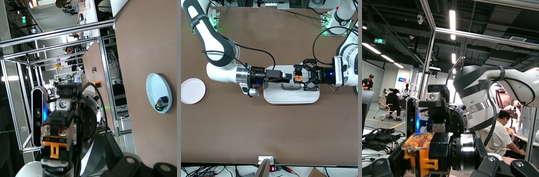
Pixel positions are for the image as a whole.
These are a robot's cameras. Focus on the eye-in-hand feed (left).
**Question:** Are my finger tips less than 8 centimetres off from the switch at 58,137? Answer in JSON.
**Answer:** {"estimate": true}

